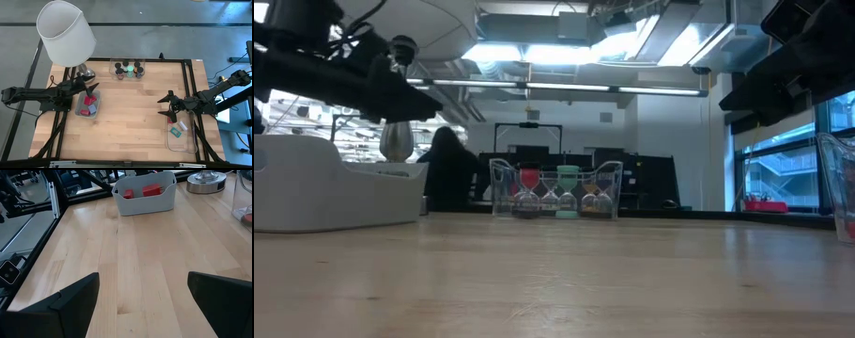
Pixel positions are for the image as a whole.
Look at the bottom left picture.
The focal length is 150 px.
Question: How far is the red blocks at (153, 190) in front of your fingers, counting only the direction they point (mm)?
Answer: 424 mm.

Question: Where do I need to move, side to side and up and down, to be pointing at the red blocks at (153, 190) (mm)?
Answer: 59 mm to the right / 74 mm up.

